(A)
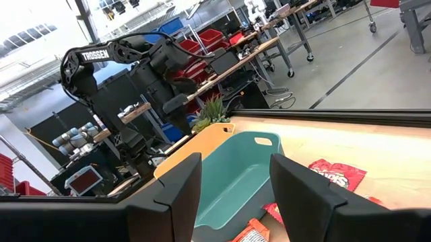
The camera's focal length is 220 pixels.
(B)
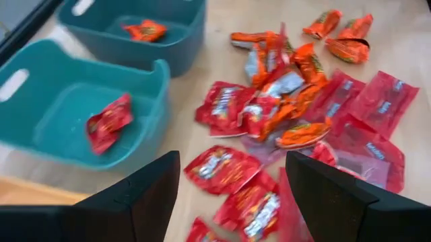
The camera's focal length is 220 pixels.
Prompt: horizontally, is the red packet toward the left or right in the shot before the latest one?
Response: Right.

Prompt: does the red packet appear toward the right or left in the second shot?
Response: Left.

